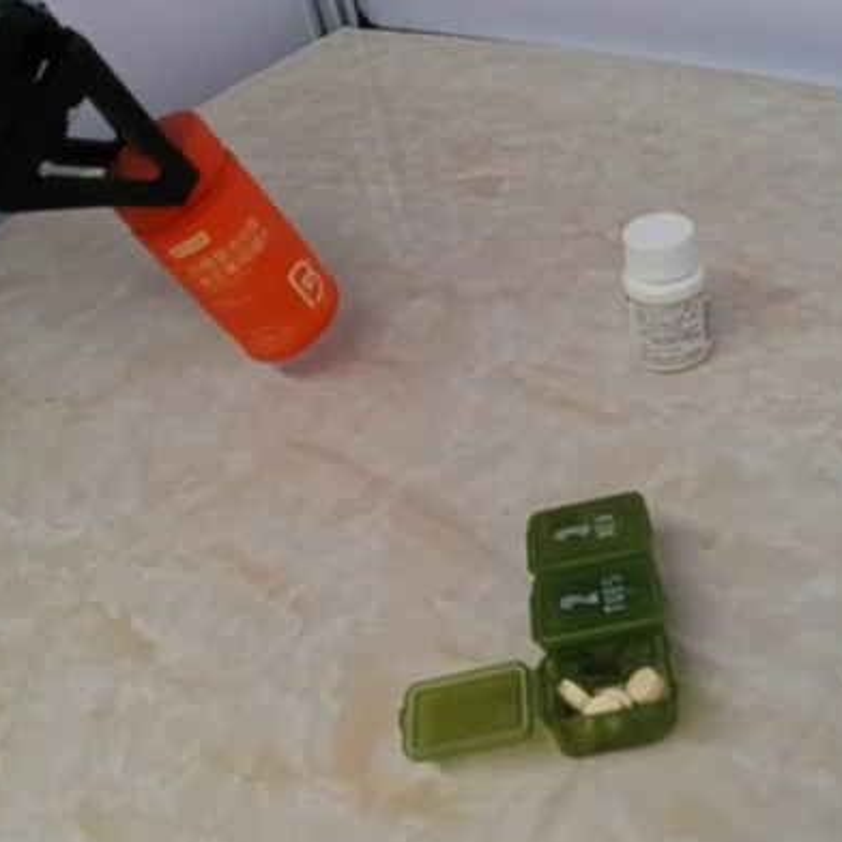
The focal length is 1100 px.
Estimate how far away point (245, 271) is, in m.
0.442
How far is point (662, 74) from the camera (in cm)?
68.3
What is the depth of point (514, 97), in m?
0.700
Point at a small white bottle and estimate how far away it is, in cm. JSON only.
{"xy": [664, 278], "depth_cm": 42.1}
